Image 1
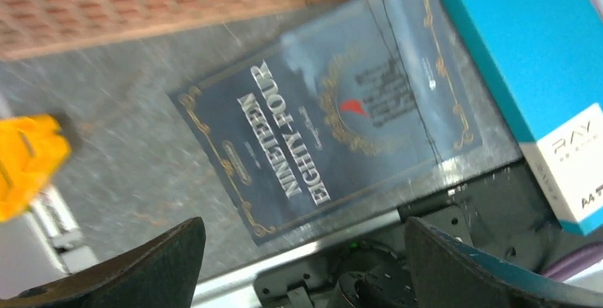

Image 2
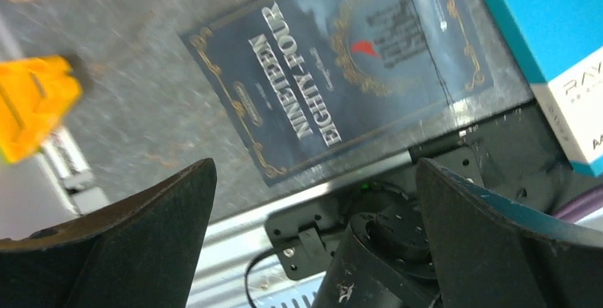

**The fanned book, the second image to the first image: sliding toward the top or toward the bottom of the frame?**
toward the bottom

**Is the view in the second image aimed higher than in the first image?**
no

